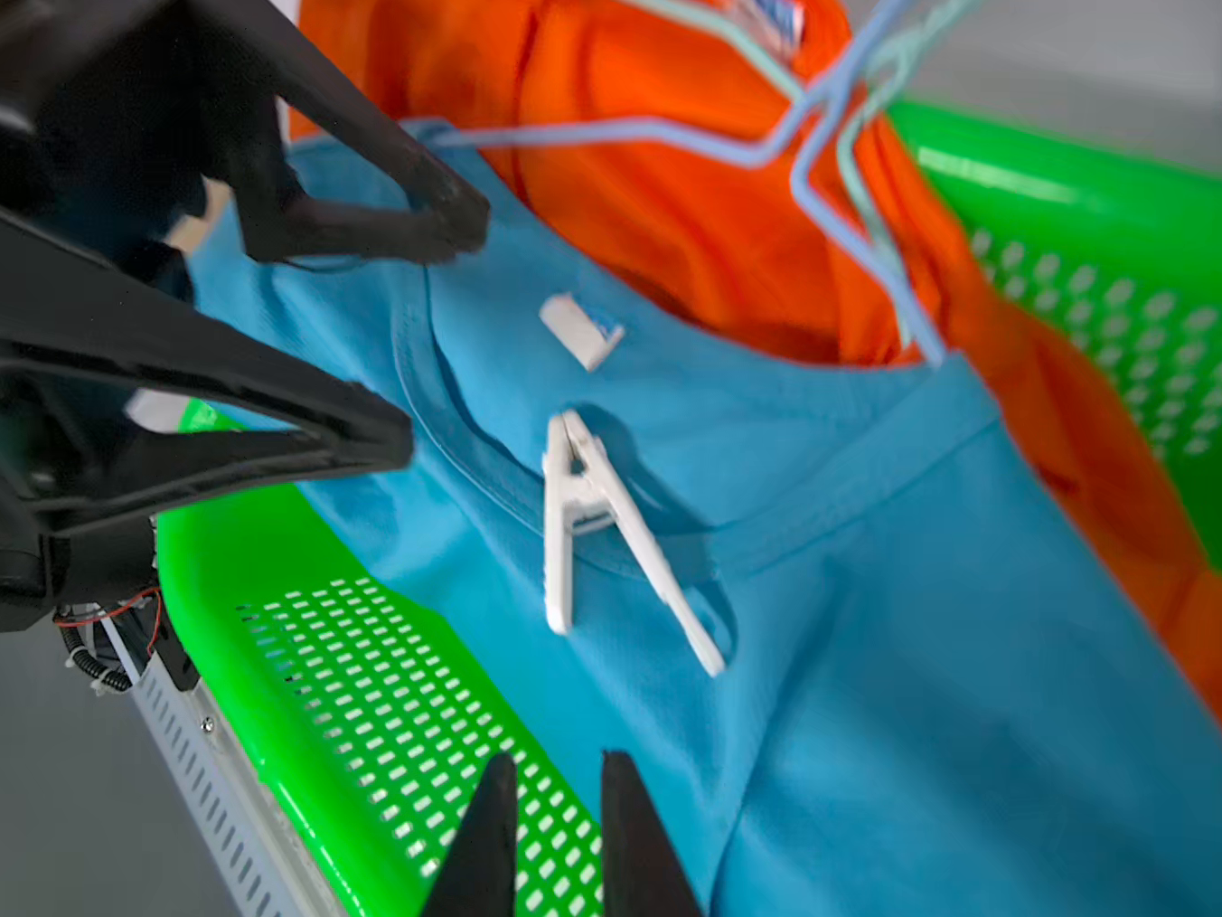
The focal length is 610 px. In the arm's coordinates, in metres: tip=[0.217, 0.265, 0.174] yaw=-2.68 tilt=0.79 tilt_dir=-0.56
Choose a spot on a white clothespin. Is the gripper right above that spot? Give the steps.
White clothespin: at (559, 551)
Going straight down, the gripper lands at: (681, 711)
Offset right in the image ~ -0.029 m
Offset up in the image ~ 0.037 m
Image right, in the arm's axes = (cos(yaw), sin(yaw)) = (cos(-2.68), sin(-2.68)) = (-0.895, -0.445)
Image up, in the arm's axes = (-sin(yaw), cos(yaw)) = (0.445, -0.895)
Move = offset right * image right + offset up * image up = -0.029 * (-0.895, -0.445) + 0.037 * (0.445, -0.895) = (0.042, -0.020) m
Goal = tip + move = (0.217, 0.265) + (0.042, -0.020) = (0.259, 0.245) m
Distance to move = sqrt(0.042**2 + (-0.020)**2) = 0.047 m
Lined up (within 0.02 m)? 0.047 >= 0.02, so no
